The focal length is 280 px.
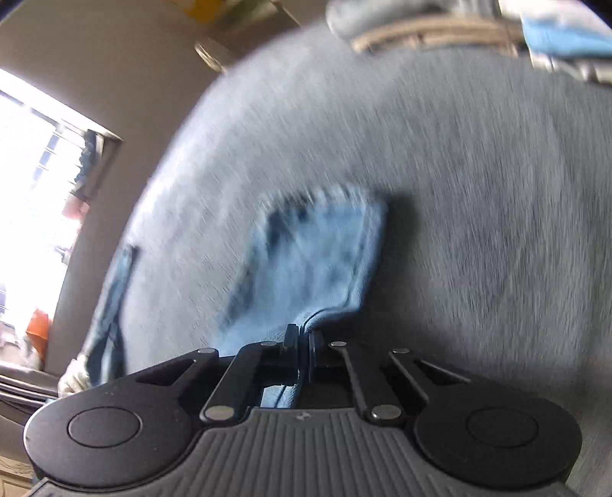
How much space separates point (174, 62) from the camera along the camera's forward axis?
1.05 m

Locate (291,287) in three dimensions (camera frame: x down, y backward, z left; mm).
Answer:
(19, -209, 10)

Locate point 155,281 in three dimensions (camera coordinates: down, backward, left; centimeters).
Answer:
(3.0, -39.1, 22.9)

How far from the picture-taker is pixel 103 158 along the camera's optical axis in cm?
112.7

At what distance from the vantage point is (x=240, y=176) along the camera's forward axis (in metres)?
0.33

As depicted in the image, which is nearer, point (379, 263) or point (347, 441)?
point (347, 441)

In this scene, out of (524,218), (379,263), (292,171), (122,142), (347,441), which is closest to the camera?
(347,441)

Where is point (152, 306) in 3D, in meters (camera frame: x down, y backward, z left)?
(0.066, -0.371, 0.225)

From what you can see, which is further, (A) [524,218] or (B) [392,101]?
(B) [392,101]

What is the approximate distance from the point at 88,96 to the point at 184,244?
4.143ft

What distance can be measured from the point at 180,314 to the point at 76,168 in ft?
5.17

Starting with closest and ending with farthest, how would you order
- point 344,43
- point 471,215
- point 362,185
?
point 471,215 → point 362,185 → point 344,43

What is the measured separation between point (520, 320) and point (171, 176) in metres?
0.61

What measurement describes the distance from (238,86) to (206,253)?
415 mm

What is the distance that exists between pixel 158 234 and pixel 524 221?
502 mm

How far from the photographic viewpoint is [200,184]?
1.309 feet

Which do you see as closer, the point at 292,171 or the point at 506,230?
the point at 506,230

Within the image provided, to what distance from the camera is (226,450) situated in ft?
0.15

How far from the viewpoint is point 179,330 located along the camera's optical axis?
297 millimetres

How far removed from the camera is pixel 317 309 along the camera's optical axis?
182 millimetres

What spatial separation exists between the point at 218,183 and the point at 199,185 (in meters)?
0.07

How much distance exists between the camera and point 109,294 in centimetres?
54.9

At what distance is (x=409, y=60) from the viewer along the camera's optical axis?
221 mm
